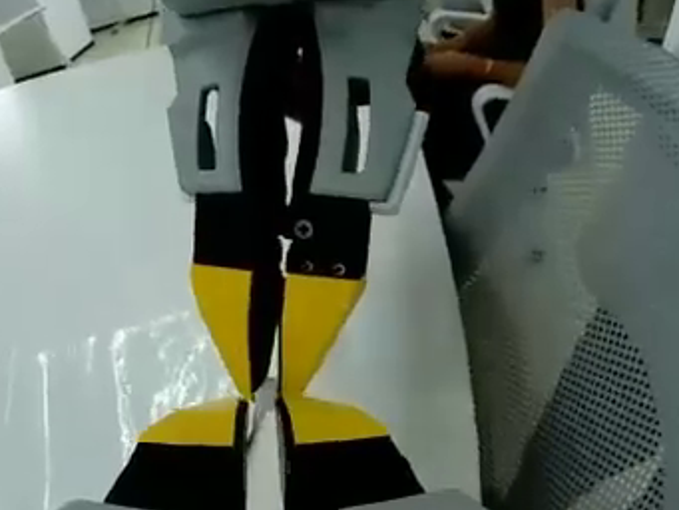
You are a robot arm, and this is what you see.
I want to know how far pixel column 190, row 52 is from the camera. Report lengths in millimeters. Answer in a sentence.
In camera coordinates, pixel column 190, row 52 has a depth of 117 millimeters.
distance camera pixel column 582, row 222
Report lengths in millimeters. Answer in a sentence.
Seen from the camera, pixel column 582, row 222 lies at a depth of 192 millimeters.
how far away is pixel column 578, row 351 from the camera in this shot
Report lengths in millimeters. Answer in a sentence.
The image puts pixel column 578, row 351 at a depth of 177 millimeters.
Where along the depth axis is pixel column 128, row 46, counting from the camera? Report lengths in millimeters. Answer in a sentence.
As far as I can tell, pixel column 128, row 46 is 3149 millimeters from the camera.
Between pixel column 247, row 359 and pixel column 456, row 196, what's closest to the camera? Answer in a sentence.
In the depth comparison of pixel column 247, row 359 and pixel column 456, row 196, the closer one is pixel column 247, row 359.
How far does pixel column 190, row 445 lie from the point of view of this shot? Report lengths in millimeters. Answer in a sentence.
Along the camera's viewing axis, pixel column 190, row 445 is 84 millimeters out.
How far do you reckon pixel column 190, row 52 is from pixel column 456, row 196? Report lengths in millimeters. Answer in a sentence.
A string stretched from pixel column 190, row 52 to pixel column 456, row 196 would measure 234 millimeters.
